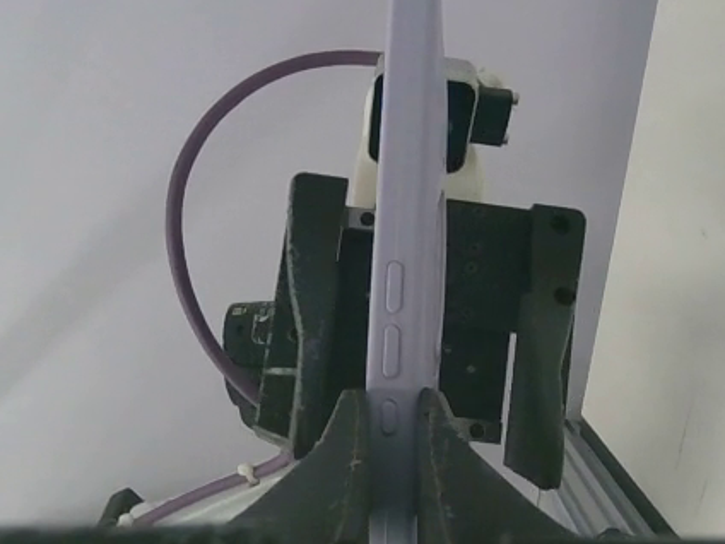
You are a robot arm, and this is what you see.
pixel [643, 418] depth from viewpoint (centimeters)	54.3
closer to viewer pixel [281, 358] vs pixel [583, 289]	pixel [281, 358]
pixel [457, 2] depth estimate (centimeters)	69.5
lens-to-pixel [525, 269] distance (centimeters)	24.9
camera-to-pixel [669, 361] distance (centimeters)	51.0
